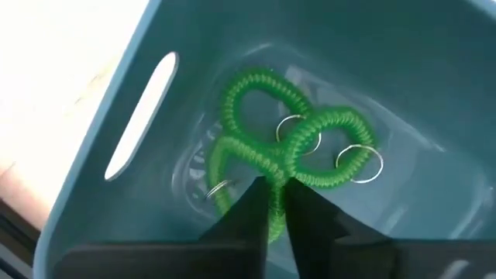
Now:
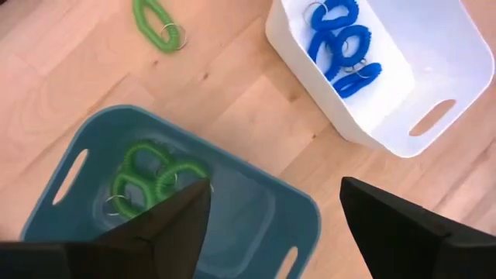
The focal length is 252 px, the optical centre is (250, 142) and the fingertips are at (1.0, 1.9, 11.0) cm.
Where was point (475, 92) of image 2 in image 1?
out of view
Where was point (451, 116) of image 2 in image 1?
out of view
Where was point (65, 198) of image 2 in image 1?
[130, 163]
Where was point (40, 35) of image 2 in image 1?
out of view
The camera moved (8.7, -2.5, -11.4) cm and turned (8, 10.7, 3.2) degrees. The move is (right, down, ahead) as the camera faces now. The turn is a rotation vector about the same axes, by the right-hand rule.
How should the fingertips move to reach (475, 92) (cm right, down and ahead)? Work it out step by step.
Match in image 1: out of view, so can't triangulate
Estimated depth: about 23.7 cm
Right of the camera: about 21.5 cm
Down from the camera: about -4.7 cm
From the fingertips = (right, down, depth) - fingertips = (21.5, -4.7, 23.7) - (1.0, 1.9, 11.0) = (20.5, -6.6, 12.7) cm
If I closed now, would that point be between the fingertips? no
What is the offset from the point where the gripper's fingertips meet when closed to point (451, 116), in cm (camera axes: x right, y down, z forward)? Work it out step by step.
Match in image 1: out of view, so can't triangulate
Estimated depth: about 23.3 cm
Right of the camera: about 18.9 cm
Down from the camera: about -2.4 cm
From the fingertips = (right, down, depth) - fingertips = (18.9, -2.4, 23.3) - (1.0, 1.9, 11.0) = (17.9, -4.3, 12.3) cm
If I closed now, would that point be between the fingertips? no
